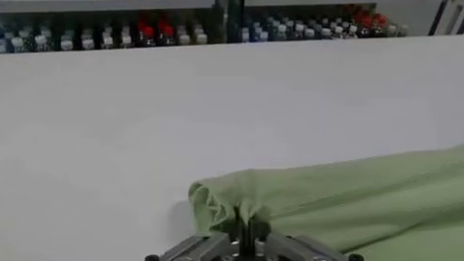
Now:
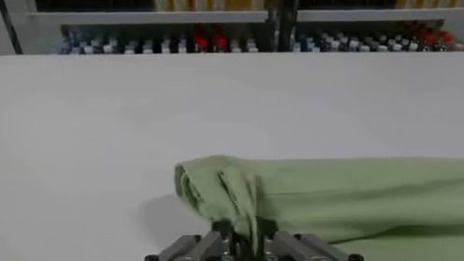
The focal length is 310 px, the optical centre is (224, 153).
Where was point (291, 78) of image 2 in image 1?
[257, 71]
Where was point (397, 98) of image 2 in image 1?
[360, 87]
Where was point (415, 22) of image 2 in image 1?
[352, 6]
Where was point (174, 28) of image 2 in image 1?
[114, 14]
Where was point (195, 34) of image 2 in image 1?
[138, 21]
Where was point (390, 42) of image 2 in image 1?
[332, 25]
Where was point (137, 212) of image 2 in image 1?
[124, 243]
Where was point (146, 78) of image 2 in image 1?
[101, 79]
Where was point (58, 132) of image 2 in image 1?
[7, 153]
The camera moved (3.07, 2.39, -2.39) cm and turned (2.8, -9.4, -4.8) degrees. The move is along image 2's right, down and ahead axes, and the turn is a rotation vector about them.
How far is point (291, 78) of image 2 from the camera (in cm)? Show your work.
Match in image 1: (257, 71)
Lens distortion: small
Corrected for the turn = (257, 71) rotated by (-2.8, 9.4, 4.8) degrees = (315, 90)
Parallax in x = 315 - 291 = 24 px
Pixels from centre = 315 - 224 = 91 px
Depth = (focal length * move right - pixels from centre * move ahead) / parallax = (310 * 3.07 - 91 * (-2.39)) / 24 = (951.7 - (-217.49)) / 24 = 1169.19 / 24 = 48.7 cm
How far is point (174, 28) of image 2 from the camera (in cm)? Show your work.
Match in image 1: (114, 14)
Lens distortion: small
Corrected for the turn = (114, 14) rotated by (-2.8, 9.4, 4.8) degrees = (181, 31)
Parallax in x = 181 - 174 = 7 px, too small to triangulate
Estimated depth ~ 139.9 cm
